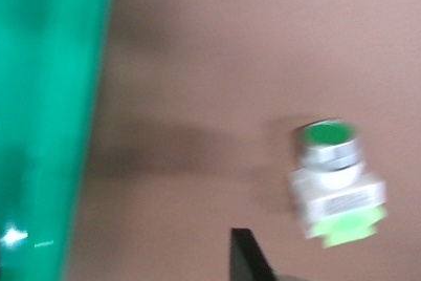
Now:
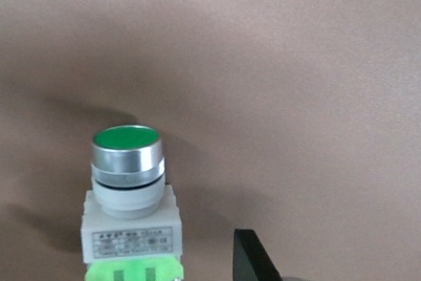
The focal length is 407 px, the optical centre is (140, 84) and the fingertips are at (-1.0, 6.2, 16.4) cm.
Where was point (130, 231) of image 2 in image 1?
[341, 197]
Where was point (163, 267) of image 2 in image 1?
[368, 215]
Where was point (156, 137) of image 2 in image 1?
[353, 132]
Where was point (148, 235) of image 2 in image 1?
[353, 197]
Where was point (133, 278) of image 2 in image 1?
[347, 225]
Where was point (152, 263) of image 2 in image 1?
[360, 214]
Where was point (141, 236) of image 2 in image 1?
[349, 199]
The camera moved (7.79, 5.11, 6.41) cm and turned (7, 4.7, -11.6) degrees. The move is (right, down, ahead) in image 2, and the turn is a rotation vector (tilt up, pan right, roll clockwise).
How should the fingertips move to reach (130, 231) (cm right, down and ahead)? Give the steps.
Match in image 1: (341, 197)
Lens distortion: small
With the camera's turn undone = (341, 197) rotated by (-7, -4.7, 11.6) degrees = (278, 283)
Disparity in x = 278 − 130 = 148 px
Pixels from centre = 278 − 140 = 138 px
Depth = (focal length × move right − pixels from centre × move ahead) / disparity = (407 × 7.79 − 138 × 6.41) / 148 = (3170.53 − 884.58) / 148 = 2285.95 / 148 = 15.4 cm
Right of the camera = (x − centre x) × depth / focal length = (130 − 140) × 15.4 / 407 = -0.4 cm
Down from the camera = (y − centre y) × depth / focal length = (231 − 84) × 15.4 / 407 = 5.6 cm
From the fingertips = (right, down, depth) − fingertips = (-0.4, 5.6, 15.4) − (-1.0, 6.2, 16.4) = (0.6, -0.6, -1.0) cm
Between the fingers? yes
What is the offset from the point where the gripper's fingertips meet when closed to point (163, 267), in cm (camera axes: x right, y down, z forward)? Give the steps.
Match in image 1: (368, 215)
Lens distortion: small
With the camera's turn undone = (368, 215) rotated by (-7, -4.7, 11.6) degrees = (301, 307)
Disparity in x = 301 − 163 = 138 px
Pixels from centre = 301 − 140 = 161 px
Depth = (focal length × move right − pixels from centre × move ahead) / disparity = (407 × 7.79 − 161 × 6.41) / 138 = (3170.53 − 1032.01) / 138 = 2138.52 / 138 = 15.5 cm
Right of the camera = (x − centre x) × depth / focal length = (163 − 140) × 15.5 / 407 = 0.9 cm
Down from the camera = (y − centre y) × depth / focal length = (267 − 84) × 15.5 / 407 = 7.0 cm
From the fingertips = (right, down, depth) − fingertips = (0.9, 7.0, 15.5) − (-1.0, 6.2, 16.4) = (1.9, 0.8, -0.9) cm
Between the fingers? yes
